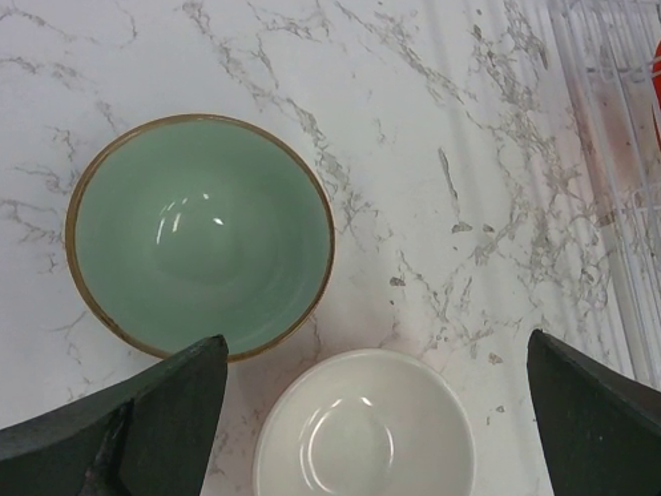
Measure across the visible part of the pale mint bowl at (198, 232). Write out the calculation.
True span ≈ 12.1 cm
Edge pixels: (64, 231), (334, 242)
Apparent span = √((334 - 64)² + (242 - 231)²) = 270 px
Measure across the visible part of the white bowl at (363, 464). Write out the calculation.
True span ≈ 11.6 cm
Edge pixels: (253, 468), (475, 468)
Apparent span = 475 - 253 = 222 px
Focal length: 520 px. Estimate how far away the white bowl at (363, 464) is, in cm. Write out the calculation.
Distance = focal length × true span / apparent span = 520 × 11.6 / 222 = 27.2 cm
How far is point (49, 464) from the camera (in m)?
0.070
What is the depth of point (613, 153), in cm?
41.4
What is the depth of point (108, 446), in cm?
8.5
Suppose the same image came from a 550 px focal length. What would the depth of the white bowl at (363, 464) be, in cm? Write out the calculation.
Distance = focal length × true span / apparent span = 550 × 11.6 / 222 = 28.7 cm
